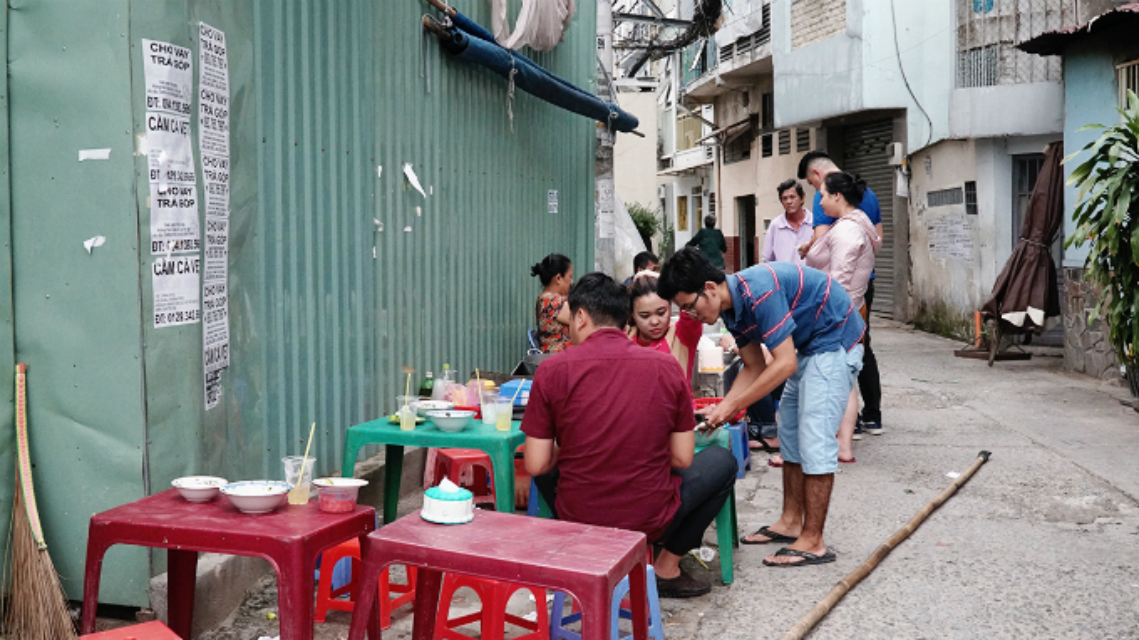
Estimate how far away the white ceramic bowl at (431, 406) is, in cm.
474.0
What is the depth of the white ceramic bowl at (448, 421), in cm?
444.5
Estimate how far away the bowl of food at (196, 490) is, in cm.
327.1
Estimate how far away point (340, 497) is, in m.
3.229
